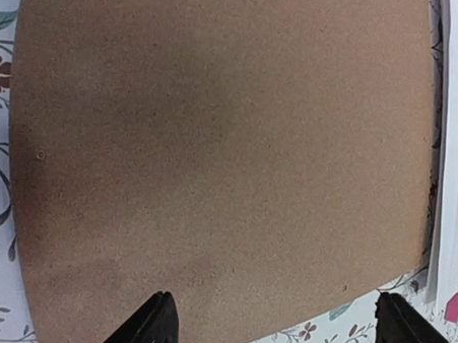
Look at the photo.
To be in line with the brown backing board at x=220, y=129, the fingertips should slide 3 cm to the left.
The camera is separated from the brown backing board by 17 cm.
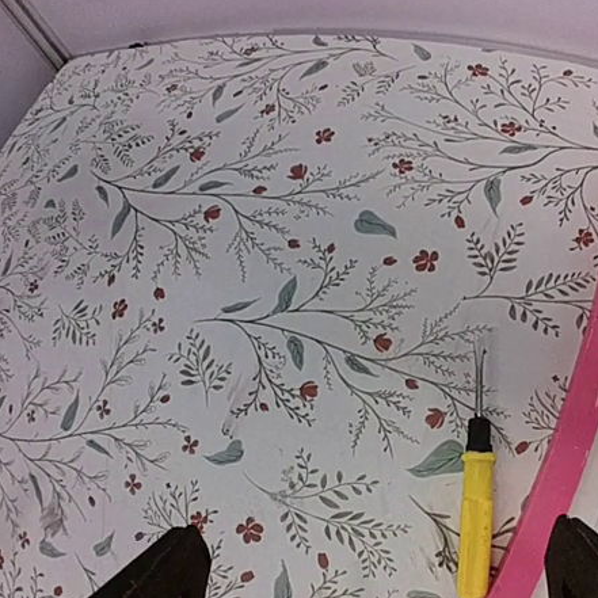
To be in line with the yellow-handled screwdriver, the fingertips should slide 6 cm to the right.
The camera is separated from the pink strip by 22 cm.
